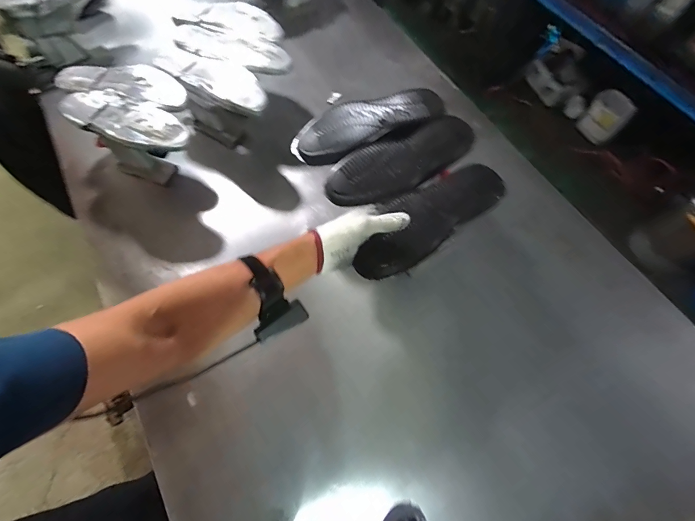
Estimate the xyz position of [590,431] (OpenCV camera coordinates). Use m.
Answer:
(0.466, 0.329, 0.650)

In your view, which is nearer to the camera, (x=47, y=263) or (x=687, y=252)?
(x=687, y=252)

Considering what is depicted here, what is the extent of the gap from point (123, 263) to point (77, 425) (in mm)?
880

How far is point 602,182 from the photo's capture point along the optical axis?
1634 millimetres

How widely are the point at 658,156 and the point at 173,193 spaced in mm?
1946

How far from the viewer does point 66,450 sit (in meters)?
1.177

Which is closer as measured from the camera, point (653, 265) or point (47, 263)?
point (653, 265)

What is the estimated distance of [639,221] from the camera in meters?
1.510

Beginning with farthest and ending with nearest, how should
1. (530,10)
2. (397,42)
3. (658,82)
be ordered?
(530,10) > (658,82) > (397,42)

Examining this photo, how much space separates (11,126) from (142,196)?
648 mm

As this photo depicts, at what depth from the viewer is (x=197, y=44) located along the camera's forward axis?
749mm

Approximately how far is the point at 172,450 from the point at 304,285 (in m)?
0.366

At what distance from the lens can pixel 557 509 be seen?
0.569m

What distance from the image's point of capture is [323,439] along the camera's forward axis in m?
0.623

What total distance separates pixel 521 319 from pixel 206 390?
596 millimetres

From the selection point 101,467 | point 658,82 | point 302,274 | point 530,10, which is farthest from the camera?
point 530,10

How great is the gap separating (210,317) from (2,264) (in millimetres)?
1932

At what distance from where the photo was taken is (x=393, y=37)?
1.016m

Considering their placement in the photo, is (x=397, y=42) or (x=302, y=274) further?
(x=397, y=42)

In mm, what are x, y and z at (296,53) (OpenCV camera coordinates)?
(-149, -599, 981)

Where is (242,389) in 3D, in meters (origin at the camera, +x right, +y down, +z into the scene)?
(-0.202, 0.247, 0.649)

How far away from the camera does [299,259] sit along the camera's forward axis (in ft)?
1.522

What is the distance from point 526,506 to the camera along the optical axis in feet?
1.932
